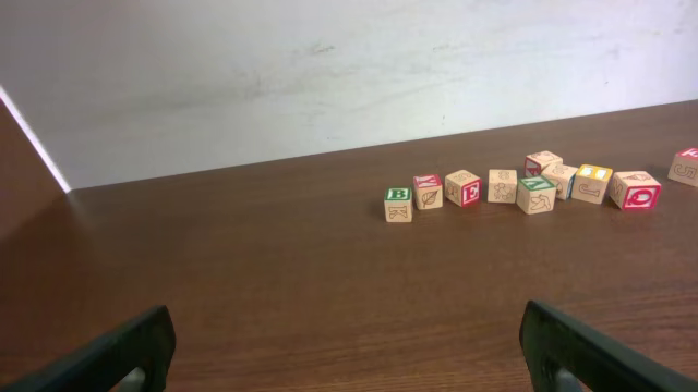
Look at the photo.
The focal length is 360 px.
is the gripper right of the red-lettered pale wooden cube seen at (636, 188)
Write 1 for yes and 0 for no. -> 0
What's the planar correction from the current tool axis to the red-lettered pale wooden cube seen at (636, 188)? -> Go 29 cm to the right and 8 cm down.
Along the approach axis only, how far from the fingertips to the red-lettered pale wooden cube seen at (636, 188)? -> 26 cm or so.
